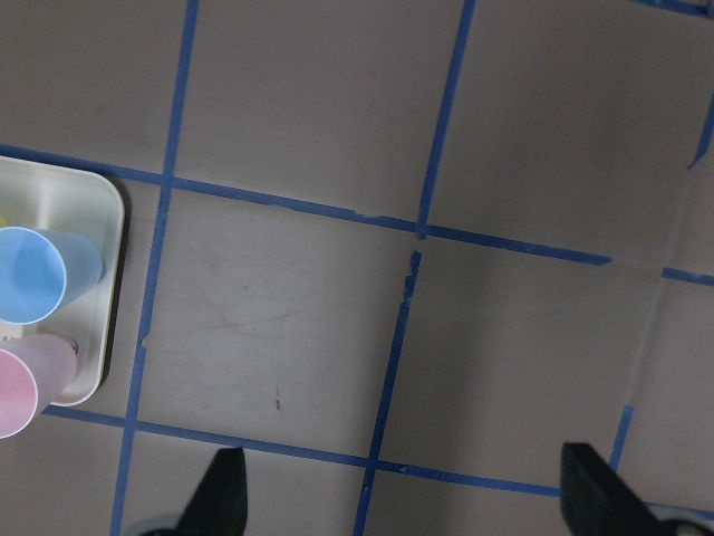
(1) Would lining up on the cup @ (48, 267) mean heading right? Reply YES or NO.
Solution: NO
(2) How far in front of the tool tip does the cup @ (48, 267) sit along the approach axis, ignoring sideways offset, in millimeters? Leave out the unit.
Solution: 314
